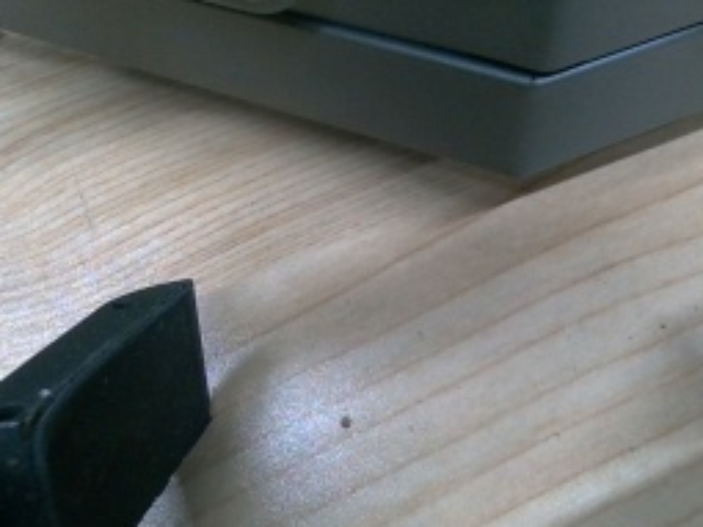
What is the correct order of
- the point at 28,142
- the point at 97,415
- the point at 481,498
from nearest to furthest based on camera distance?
the point at 97,415, the point at 481,498, the point at 28,142

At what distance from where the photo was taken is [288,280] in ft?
0.470

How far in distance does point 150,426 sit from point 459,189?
3.74 inches

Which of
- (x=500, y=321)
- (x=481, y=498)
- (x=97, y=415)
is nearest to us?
(x=97, y=415)

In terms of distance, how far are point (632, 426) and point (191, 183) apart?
0.121 metres

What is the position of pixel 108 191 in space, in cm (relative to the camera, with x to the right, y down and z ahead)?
(-6.1, -1.8, 15.9)

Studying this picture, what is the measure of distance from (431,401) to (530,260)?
0.143 feet

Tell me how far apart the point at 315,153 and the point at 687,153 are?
9.9 cm

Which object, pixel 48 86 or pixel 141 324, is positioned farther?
pixel 48 86

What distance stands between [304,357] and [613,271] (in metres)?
0.076

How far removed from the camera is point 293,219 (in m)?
0.152

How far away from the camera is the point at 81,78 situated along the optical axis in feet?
0.587

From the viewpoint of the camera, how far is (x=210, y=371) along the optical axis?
132mm

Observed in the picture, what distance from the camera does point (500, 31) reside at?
99 millimetres

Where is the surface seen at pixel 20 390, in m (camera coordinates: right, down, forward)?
(-0.037, 0.014, 0.071)

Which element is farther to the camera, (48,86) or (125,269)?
(48,86)

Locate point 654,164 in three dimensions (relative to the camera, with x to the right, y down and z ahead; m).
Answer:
(0.080, -0.026, 0.150)

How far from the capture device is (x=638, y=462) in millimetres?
116

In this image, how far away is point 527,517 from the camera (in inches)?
4.35

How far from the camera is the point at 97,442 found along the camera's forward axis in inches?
3.10

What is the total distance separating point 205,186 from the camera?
0.520ft

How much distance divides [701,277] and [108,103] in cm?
16.2

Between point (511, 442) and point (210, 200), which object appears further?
point (210, 200)
